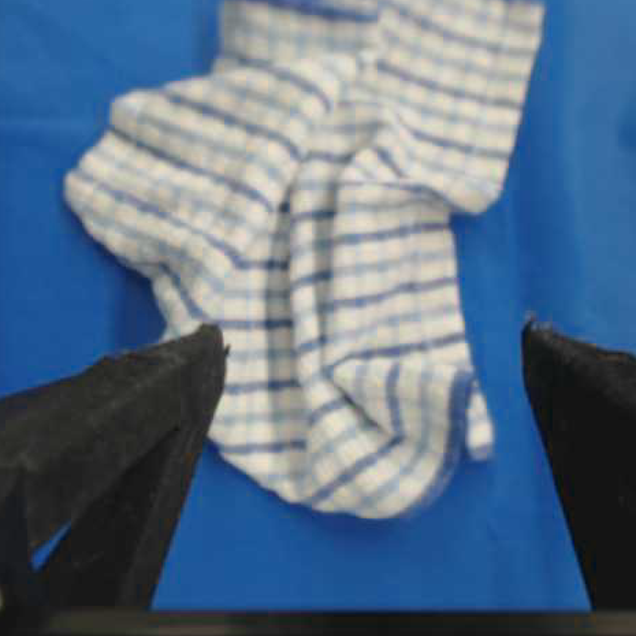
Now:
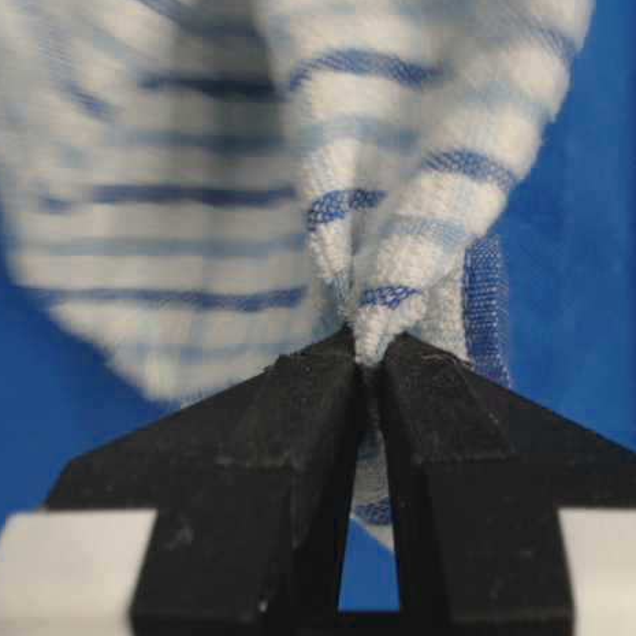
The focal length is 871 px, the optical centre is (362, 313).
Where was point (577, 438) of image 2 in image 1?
on the gripper
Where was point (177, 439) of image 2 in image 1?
on the gripper
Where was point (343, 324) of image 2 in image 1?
moved
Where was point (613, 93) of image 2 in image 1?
[504, 339]
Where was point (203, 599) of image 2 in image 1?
on the gripper
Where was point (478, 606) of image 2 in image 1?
on the gripper
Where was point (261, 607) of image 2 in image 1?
on the gripper
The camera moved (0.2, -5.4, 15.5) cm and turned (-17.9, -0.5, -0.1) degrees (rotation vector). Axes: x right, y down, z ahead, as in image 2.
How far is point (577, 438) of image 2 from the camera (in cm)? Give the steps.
Same point in image 1: it moves with the camera, so can't triangulate
Depth: about 10.0 cm
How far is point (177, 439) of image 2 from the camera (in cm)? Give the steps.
Same point in image 1: it moves with the camera, so can't triangulate
Depth: about 10.0 cm
